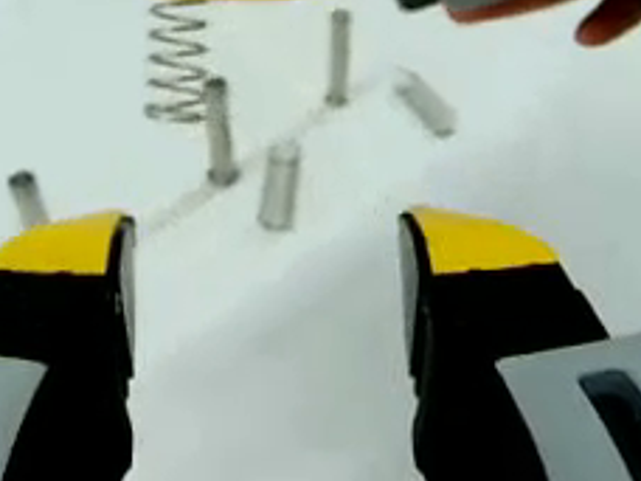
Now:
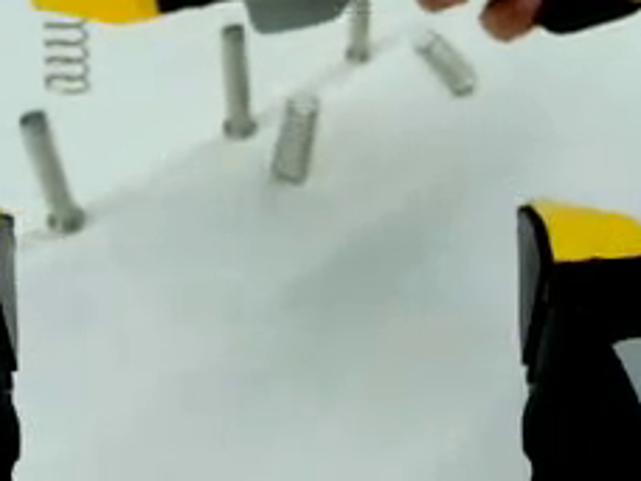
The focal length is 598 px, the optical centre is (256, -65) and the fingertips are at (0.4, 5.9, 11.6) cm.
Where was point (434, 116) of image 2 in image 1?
[415, 158]
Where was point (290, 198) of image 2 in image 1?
[276, 245]
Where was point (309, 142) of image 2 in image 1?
[292, 189]
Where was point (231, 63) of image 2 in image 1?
[214, 112]
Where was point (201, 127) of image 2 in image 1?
[183, 180]
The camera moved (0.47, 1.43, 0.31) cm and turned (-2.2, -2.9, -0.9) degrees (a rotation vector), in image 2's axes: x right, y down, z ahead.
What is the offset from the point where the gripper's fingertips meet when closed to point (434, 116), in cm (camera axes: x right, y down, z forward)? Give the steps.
Match in image 1: (415, 158)
Lens distortion: too large to triangulate
Depth ≈ 28.5 cm
Right of the camera ≈ 9.0 cm
Down from the camera ≈ 9.2 cm
From the fingertips = (right, down, depth) - fingertips = (9.0, 9.2, 28.5) - (0.4, 5.9, 11.6) = (8.6, 3.3, 16.9) cm
Between the fingers? no
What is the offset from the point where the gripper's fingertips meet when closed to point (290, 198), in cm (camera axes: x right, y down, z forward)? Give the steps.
Match in image 1: (276, 245)
Lens distortion: too large to triangulate
Depth ≈ 23.9 cm
Right of the camera ≈ 1.5 cm
Down from the camera ≈ 11.3 cm
From the fingertips = (right, down, depth) - fingertips = (1.5, 11.3, 23.9) - (0.4, 5.9, 11.6) = (1.1, 5.4, 12.3) cm
Between the fingers? no
